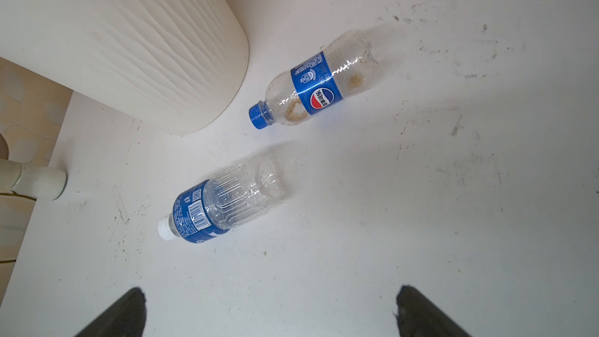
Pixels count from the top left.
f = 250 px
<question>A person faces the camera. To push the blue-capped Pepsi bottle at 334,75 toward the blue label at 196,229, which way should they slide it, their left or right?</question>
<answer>right</answer>
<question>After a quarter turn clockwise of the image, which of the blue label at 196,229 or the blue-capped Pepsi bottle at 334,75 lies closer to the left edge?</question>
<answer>the blue label</answer>
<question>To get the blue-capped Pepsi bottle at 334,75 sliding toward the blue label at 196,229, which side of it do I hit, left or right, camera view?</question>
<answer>right</answer>
